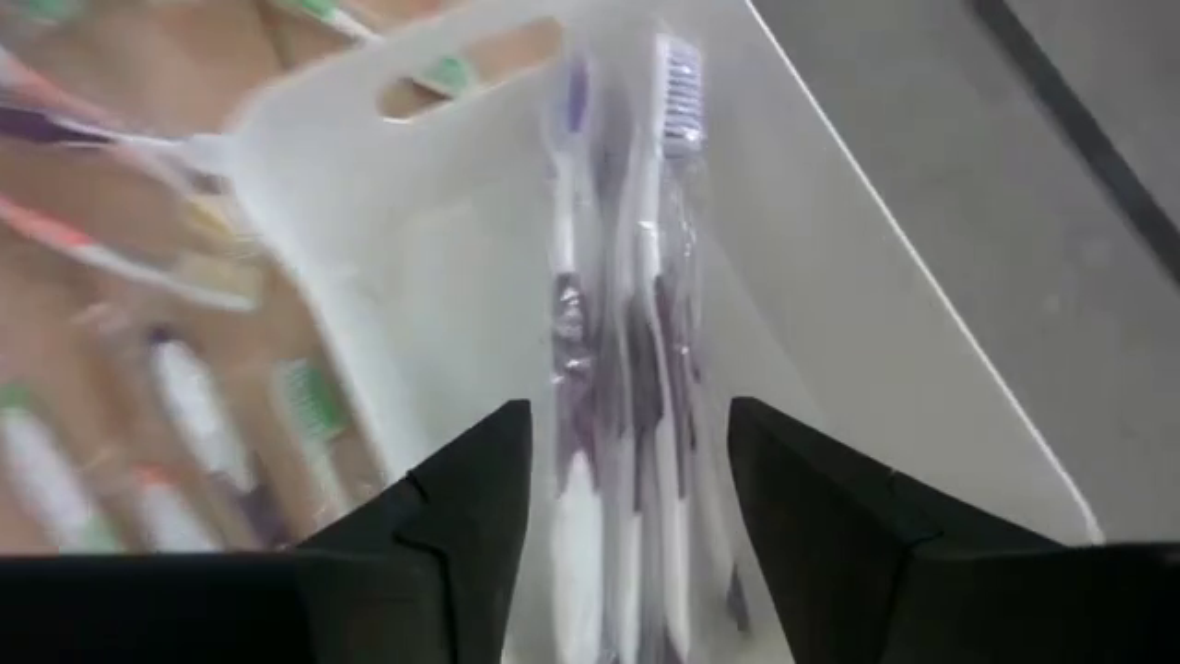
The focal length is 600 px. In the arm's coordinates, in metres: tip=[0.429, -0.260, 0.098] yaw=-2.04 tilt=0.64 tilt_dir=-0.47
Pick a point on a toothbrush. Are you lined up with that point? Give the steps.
Toothbrush: pixel (198, 414)
Spot straight below the gripper: (625, 452)
Offset right in the picture ≈ -0.136 m
Offset up in the picture ≈ 0.013 m
Picture right, in the arm's axes = (cos(yaw), sin(yaw)) = (cos(-2.04), sin(-2.04)) = (-0.452, -0.892)
Picture up, in the arm's axes = (-sin(yaw), cos(yaw)) = (0.892, -0.452)
Move = offset right × picture right + offset up × picture up = -0.136 × (-0.452, -0.892) + 0.013 × (0.892, -0.452) = (0.073, 0.115) m
Target = tip + move = (0.429, -0.260) + (0.073, 0.115) = (0.502, -0.145) m
Length of the move = √(0.073² + 0.115²) = 0.136 m
Lined up (within 0.02 m)? 0.136 ≥ 0.02, so no
